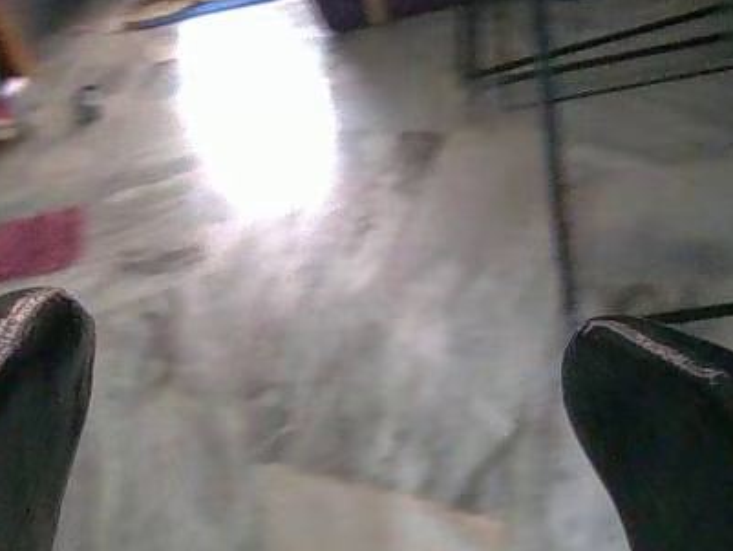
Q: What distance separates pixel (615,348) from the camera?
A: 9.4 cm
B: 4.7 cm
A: A
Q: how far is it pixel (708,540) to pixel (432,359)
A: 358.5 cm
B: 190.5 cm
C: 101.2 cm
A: C
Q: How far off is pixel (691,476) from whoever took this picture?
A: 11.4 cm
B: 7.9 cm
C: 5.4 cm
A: B
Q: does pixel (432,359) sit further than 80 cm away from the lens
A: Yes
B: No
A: A
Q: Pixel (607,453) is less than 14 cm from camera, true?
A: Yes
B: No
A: A
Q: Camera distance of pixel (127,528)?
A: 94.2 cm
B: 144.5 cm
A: A
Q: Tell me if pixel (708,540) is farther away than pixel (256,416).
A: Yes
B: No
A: B
